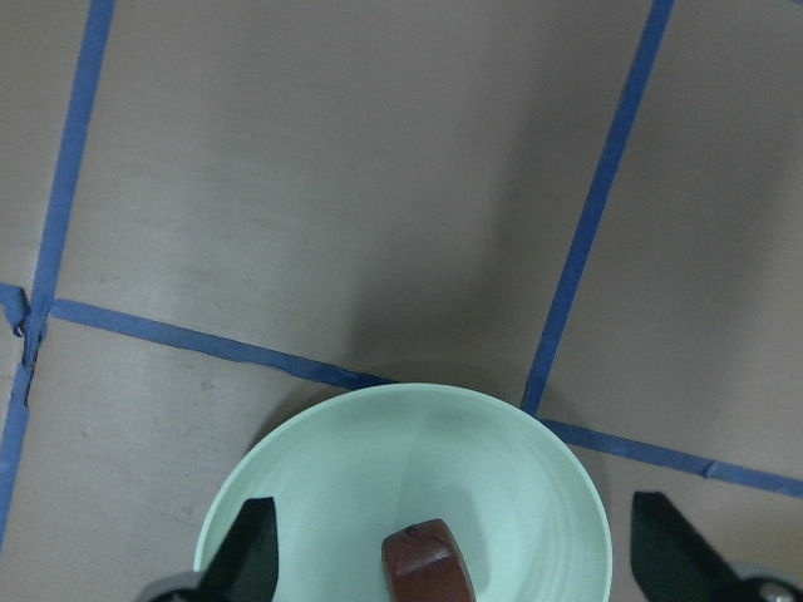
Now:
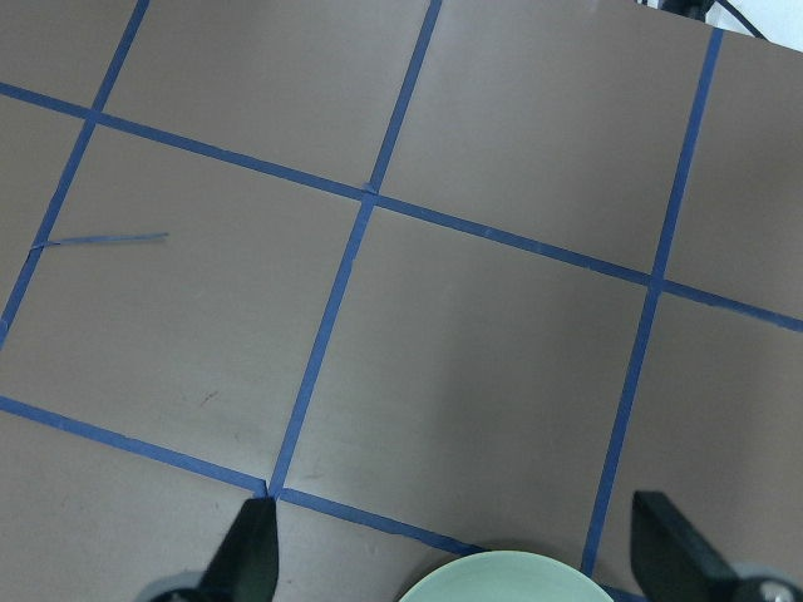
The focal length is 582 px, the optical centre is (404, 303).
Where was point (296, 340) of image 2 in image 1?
[44, 48]
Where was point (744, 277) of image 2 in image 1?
out of view
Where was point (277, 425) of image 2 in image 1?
[31, 200]
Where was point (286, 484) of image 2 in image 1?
[59, 293]
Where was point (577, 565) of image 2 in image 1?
[519, 394]
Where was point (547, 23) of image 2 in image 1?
out of view
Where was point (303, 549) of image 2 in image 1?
[99, 390]
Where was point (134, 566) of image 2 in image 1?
out of view
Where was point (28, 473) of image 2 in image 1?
out of view
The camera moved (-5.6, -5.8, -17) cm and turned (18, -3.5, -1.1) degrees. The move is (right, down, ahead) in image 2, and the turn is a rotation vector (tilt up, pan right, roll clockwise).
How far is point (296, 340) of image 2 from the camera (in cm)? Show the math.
Match in image 1: (44, 48)
Lens distortion: small
With the camera's turn undone = (44, 48) rotated by (-18, 3.5, 1.1) degrees = (120, 244)
Parallax in x = 120 − 296 = -176 px
Pixels from centre = 120 − 404 = -284 px
Depth = (focal length × move right − pixels from centre × move ahead) / parallax = (582 × (-5.6) − (-284) × (-17)) / (-176) = (-3259.2 − 4828) / (-176) = -8087.2 / (-176) = 45.9 cm
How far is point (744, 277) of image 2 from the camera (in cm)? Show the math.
Match in image 1: out of view, so can't triangulate
Depth ≈ 47.2 cm
